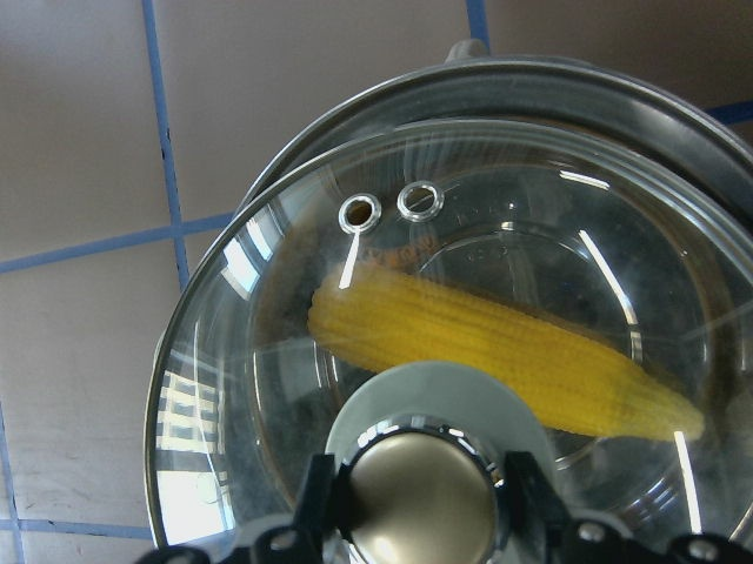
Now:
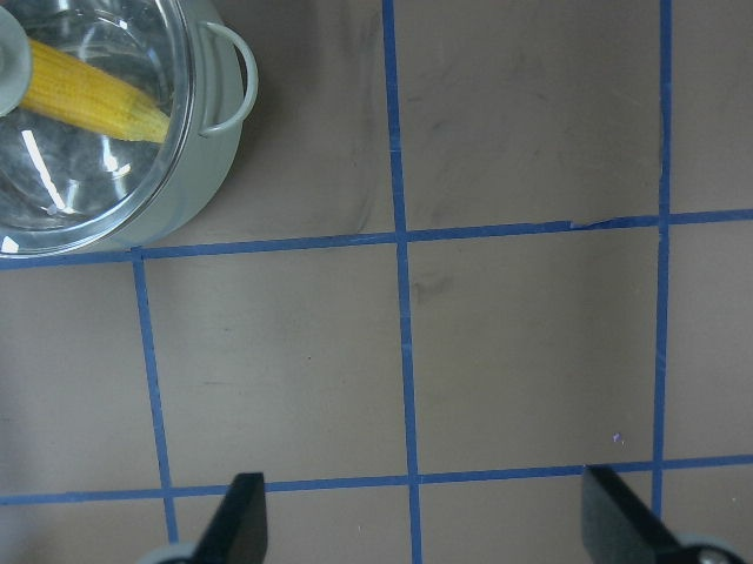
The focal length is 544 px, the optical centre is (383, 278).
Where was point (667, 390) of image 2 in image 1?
out of view
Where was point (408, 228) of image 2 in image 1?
out of view
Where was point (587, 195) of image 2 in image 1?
out of view
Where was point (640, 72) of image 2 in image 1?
out of view
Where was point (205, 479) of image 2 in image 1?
out of view
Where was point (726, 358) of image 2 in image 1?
out of view
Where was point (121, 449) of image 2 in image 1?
out of view
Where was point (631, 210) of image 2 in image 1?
out of view
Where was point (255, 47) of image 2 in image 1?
out of view
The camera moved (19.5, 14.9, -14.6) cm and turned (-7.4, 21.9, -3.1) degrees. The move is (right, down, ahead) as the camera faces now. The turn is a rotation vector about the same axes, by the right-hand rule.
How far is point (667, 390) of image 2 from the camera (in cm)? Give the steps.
In image 1: out of view, so can't triangulate
Depth by eye ≈ 51.5 cm
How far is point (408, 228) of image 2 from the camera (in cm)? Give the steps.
In image 1: out of view, so can't triangulate
Depth by eye ≈ 49.4 cm
